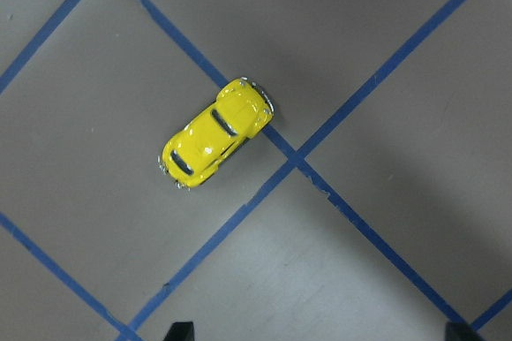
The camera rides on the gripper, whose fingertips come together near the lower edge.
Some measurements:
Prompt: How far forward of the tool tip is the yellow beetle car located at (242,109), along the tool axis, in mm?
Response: Approximately 180 mm.

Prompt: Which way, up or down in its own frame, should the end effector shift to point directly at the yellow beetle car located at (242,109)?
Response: It's up.

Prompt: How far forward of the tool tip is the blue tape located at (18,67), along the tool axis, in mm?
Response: Approximately 205 mm.

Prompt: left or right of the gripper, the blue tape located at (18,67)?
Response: Hmm, left.

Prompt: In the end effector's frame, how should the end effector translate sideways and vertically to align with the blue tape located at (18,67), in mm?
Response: Shift 241 mm left and 137 mm up.

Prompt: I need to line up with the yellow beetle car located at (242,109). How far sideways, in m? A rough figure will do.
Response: Around 0.05 m left.

